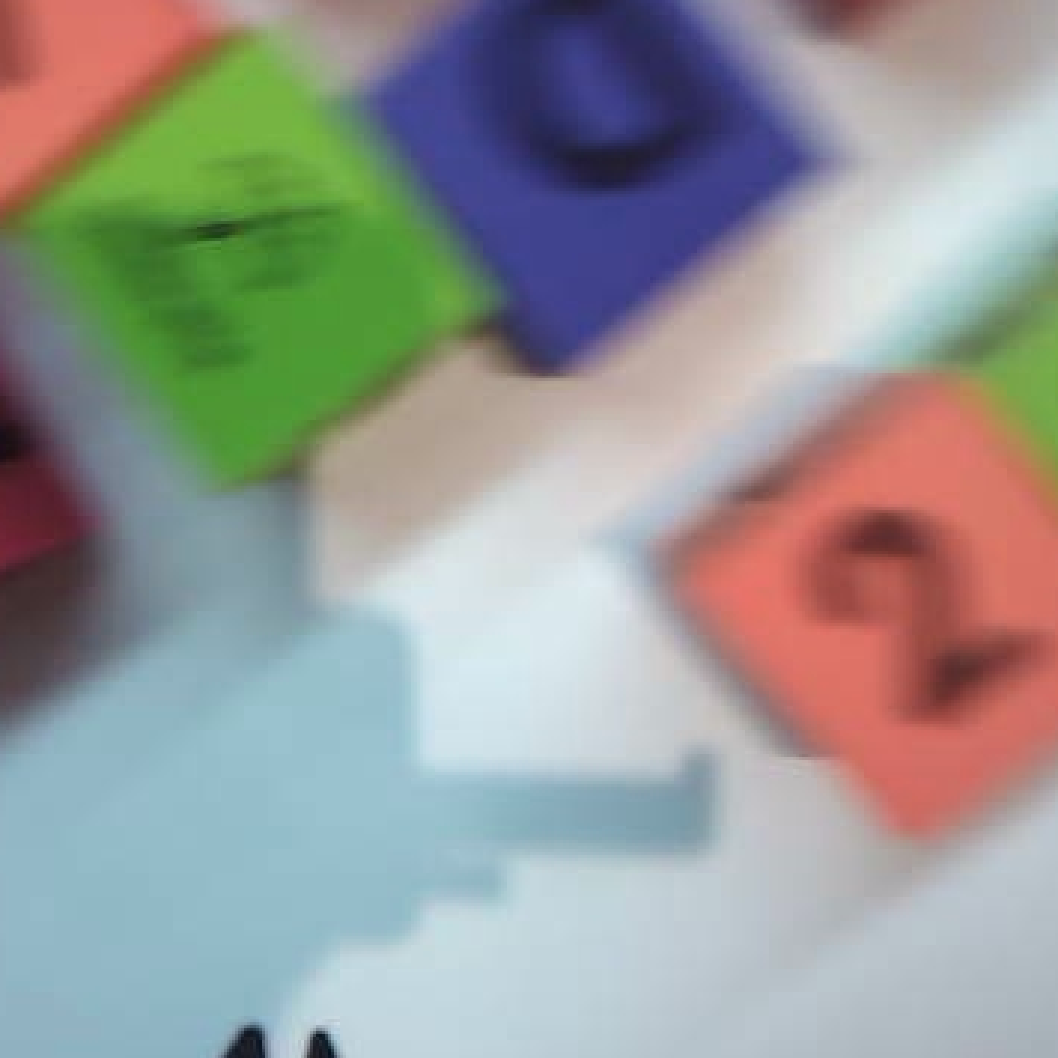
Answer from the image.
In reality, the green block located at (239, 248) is 50mm wide.
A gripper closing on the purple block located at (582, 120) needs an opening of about 43mm.
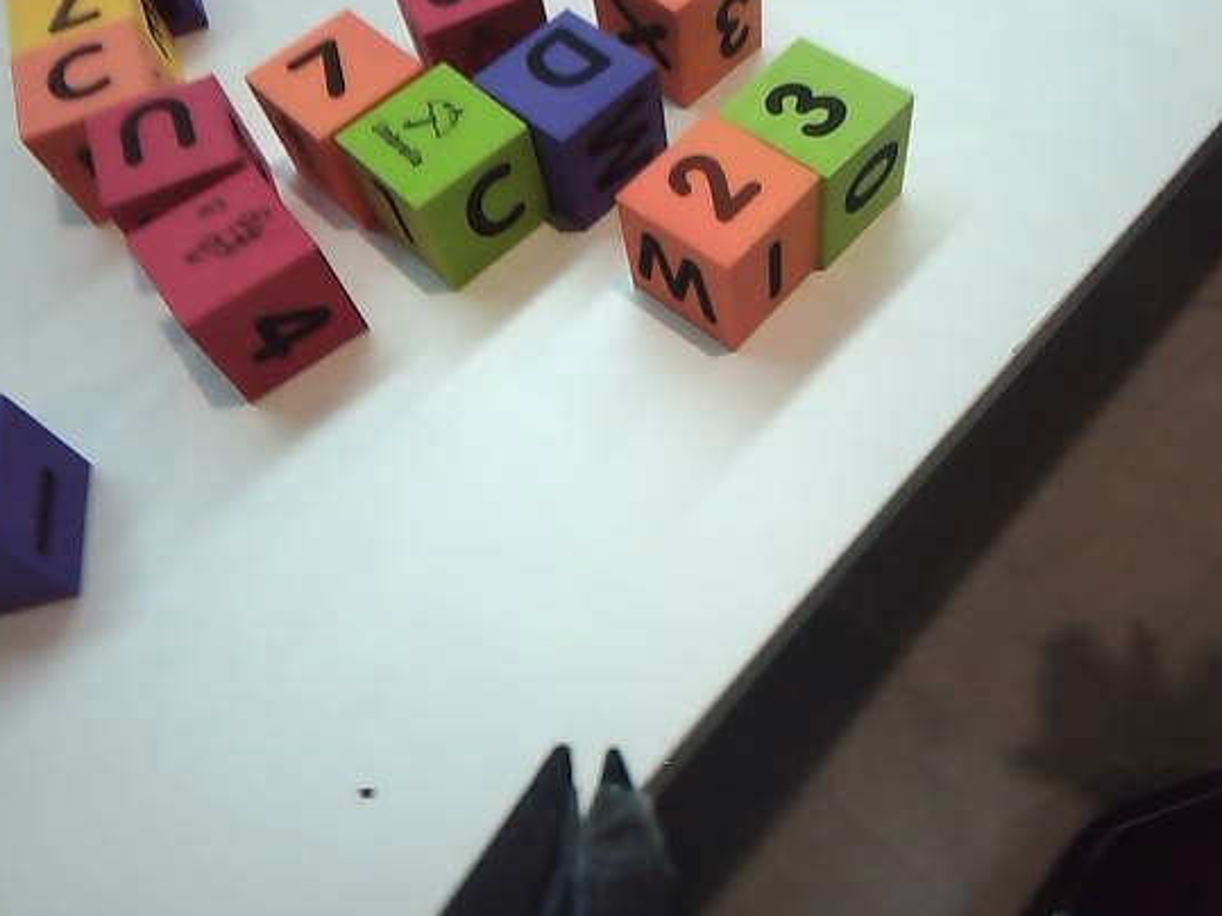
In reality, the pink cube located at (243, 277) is 49mm wide.
